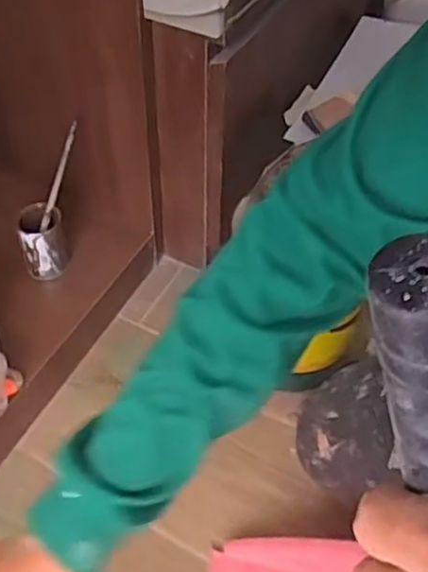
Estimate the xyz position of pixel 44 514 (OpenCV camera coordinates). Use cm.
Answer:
(-9.5, 12.5, 40.9)

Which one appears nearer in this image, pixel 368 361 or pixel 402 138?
pixel 402 138

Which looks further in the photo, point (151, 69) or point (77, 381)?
point (77, 381)

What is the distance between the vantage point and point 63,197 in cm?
83.1

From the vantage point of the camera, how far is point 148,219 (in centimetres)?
85.5

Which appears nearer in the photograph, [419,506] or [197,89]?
[419,506]

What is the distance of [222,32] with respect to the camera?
0.65m

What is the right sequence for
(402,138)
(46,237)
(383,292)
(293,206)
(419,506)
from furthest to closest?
(46,237), (293,206), (402,138), (419,506), (383,292)

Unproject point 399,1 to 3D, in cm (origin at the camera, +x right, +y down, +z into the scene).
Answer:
(31.4, -47.8, 105.6)

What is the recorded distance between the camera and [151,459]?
40.5 centimetres

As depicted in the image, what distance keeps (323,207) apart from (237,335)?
0.09 meters

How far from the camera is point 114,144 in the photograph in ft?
2.59

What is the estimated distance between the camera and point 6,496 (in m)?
0.77

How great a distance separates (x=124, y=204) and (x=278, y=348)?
0.48 m

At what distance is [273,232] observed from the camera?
0.39 metres

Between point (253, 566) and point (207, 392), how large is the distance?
371 millimetres

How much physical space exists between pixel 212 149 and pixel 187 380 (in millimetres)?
439

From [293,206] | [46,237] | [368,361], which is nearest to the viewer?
[293,206]

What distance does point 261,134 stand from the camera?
805mm

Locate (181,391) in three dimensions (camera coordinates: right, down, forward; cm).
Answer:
(-1.8, 5.8, 40.0)

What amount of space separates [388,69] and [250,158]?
18.99 inches

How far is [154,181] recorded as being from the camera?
0.83 meters

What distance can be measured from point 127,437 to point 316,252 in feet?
0.49
